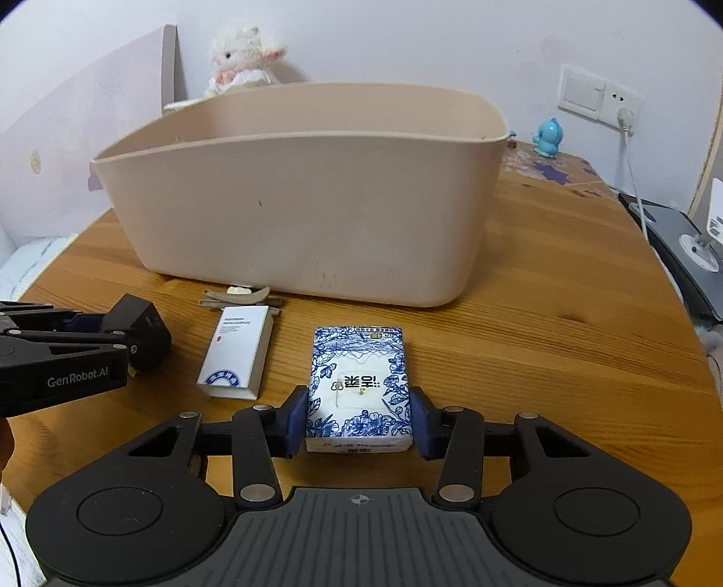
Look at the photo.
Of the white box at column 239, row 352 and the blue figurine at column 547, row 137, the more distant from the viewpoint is the blue figurine.
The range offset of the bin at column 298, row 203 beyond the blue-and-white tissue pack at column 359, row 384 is 1.0in.
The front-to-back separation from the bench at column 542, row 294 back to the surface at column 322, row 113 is 2.5in.
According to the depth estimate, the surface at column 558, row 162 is 18.0in from the camera.
